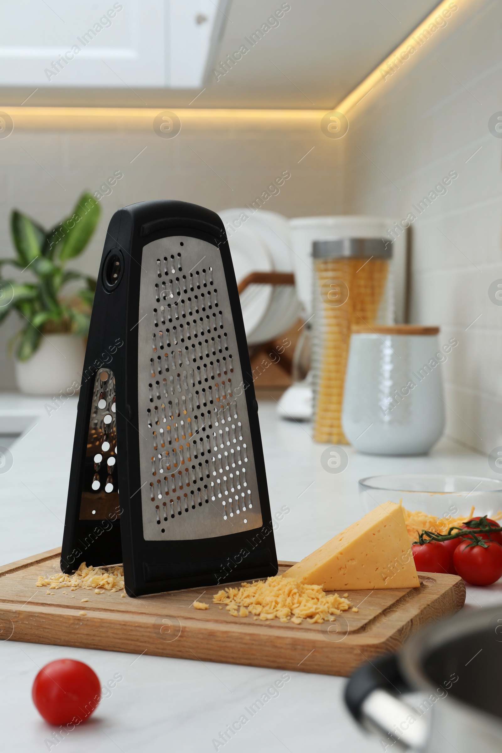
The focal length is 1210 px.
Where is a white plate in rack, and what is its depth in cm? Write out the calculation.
Position in the image: (279, 263)
Edges: (255, 211), (276, 337)
Apparent size = √((276 - 255)² + (337 - 211)²) = 128 px
True size ≈ 20.2 cm
Depth = focal length × true size / apparent size = 1210 × 20.2 / 128 = 191.0 cm
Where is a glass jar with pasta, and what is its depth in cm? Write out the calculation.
Position in the image: (338, 313)
Edges: (318, 441), (360, 238)
Apparent size = √((360 - 318)² + (441 - 238)²) = 207 px
True size ≈ 25.4 cm
Depth = focal length × true size / apparent size = 1210 × 25.4 / 207 = 148.5 cm
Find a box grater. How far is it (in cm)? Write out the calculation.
Position in the image: (169, 412)
Edges: (163, 201), (172, 586)
Apparent size = √((172 - 163)² + (586 - 201)²) = 385 px
True size ≈ 27.6 cm
Depth = focal length × true size / apparent size = 1210 × 27.6 / 385 = 86.7 cm
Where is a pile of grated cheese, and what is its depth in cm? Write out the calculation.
Position in the image: (282, 601)
Edges: (213, 598), (350, 605)
Apparent size = √((350 - 213)² + (605 - 598)²) = 137 px
True size ≈ 9.2 cm
Depth = focal length × true size / apparent size = 1210 × 9.2 / 137 = 81.3 cm
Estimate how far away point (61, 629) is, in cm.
80.0
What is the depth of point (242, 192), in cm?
219.8
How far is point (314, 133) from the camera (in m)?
2.216
